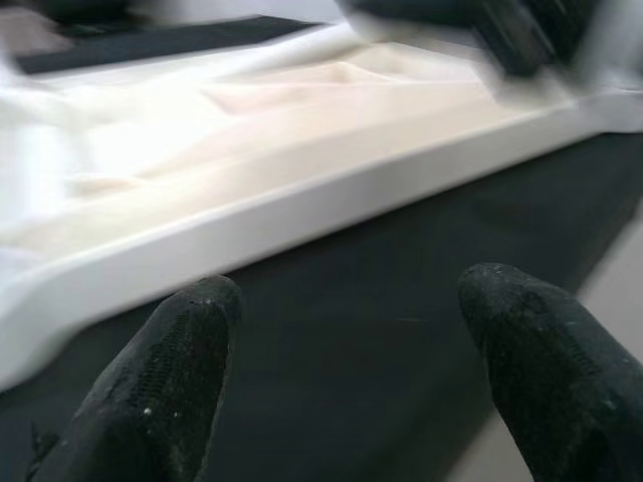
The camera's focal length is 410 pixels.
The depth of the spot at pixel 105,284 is 18.5 centimeters.
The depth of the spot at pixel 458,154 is 25.3 centimeters.
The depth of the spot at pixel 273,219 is 21.7 centimeters.
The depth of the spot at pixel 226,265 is 21.8 centimeters.
